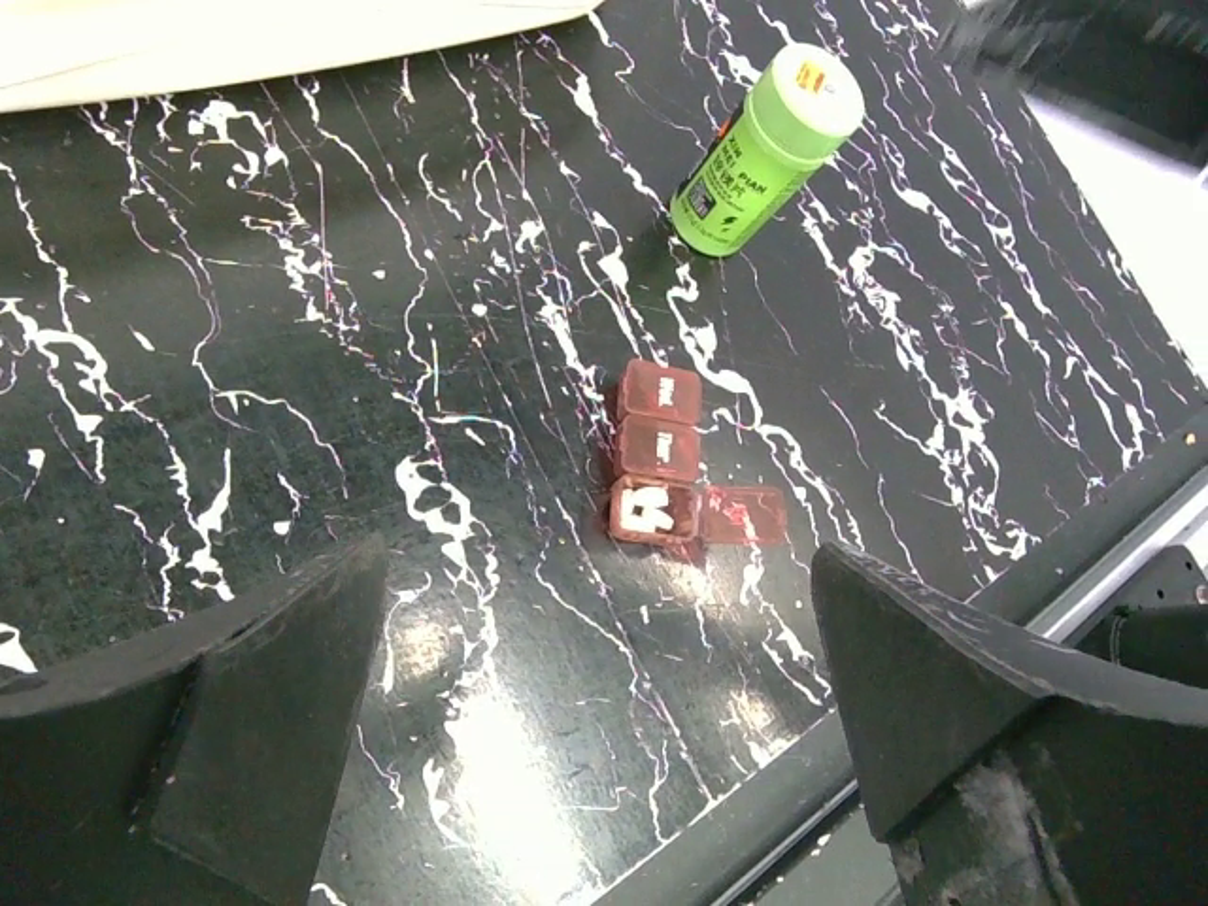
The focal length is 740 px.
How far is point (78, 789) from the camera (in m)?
0.063
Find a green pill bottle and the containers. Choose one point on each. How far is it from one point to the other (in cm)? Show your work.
Green pill bottle: pixel (765, 153), depth ≈ 34.2 cm
Containers: pixel (659, 444), depth ≈ 34.4 cm
Gap across the image ≈ 14.5 cm
Depth gap = 34.4 - 34.2 = 0.2 cm
Total distance = √(gap across the image² + depth gap²) = √(14.5² + 0.2²) = 14.5 cm
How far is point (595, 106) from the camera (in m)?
0.418
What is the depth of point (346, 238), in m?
0.341
